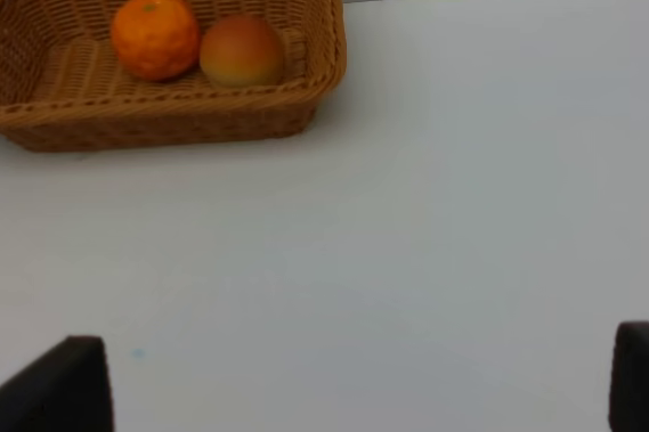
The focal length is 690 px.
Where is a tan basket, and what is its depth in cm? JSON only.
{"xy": [53, 88], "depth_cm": 60.2}
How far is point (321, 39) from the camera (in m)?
0.561
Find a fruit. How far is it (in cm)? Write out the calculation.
Pixel: (156, 37)
Opposite edges: (114, 48), (196, 25)
Apparent size = √((196 − 114)² + (48 − 25)²) = 85 px
Physical size ≈ 6.9 cm
Distance from the camera = focal length × physical size ÷ apparent size = 690 × 6.9 ÷ 85 = 56.0 cm
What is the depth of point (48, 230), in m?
0.507
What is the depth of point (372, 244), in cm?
47.6
